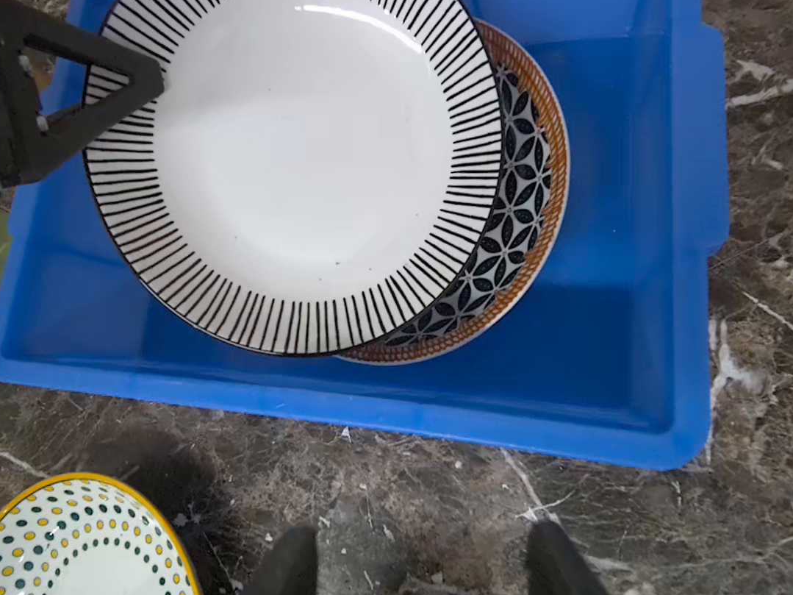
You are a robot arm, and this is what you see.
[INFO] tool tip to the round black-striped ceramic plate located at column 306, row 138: 22 cm
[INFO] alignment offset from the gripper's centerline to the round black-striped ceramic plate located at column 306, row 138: left: 6 cm; up: 3 cm
